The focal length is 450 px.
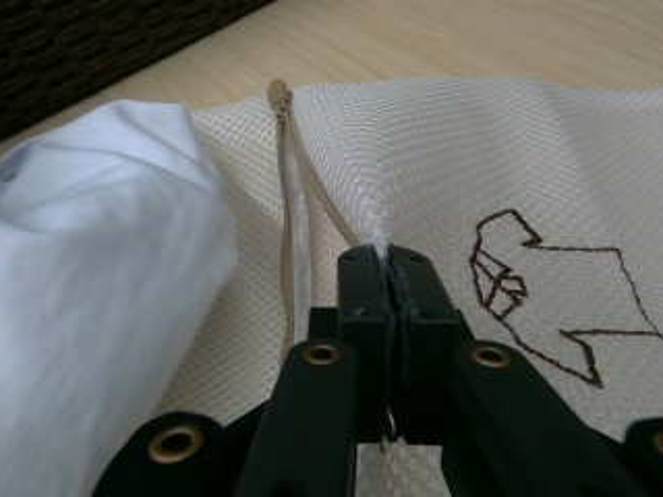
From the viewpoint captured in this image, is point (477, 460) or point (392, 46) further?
point (392, 46)

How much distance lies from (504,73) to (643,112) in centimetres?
8.0

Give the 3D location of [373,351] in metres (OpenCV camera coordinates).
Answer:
(0.007, 0.017, 0.076)

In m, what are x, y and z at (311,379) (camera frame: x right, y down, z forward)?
(-0.003, 0.019, 0.064)

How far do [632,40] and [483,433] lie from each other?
1.052 ft

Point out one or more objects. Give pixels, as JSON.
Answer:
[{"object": "limp mesh bag", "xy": [537, 156]}]

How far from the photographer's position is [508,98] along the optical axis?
0.215 meters

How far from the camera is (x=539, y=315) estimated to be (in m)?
0.169

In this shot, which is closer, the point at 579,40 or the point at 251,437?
the point at 251,437

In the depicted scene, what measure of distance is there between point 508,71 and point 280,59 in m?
0.154

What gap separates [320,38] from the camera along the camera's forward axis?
1.075ft

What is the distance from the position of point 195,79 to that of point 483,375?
313mm

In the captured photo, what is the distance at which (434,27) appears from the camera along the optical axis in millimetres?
316

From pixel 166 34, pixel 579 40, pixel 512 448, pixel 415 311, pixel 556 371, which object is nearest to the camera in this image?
pixel 512 448

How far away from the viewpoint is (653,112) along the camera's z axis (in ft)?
0.775

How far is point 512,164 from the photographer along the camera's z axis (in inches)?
7.90

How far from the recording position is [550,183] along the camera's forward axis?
198 millimetres

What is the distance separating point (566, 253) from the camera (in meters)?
0.184
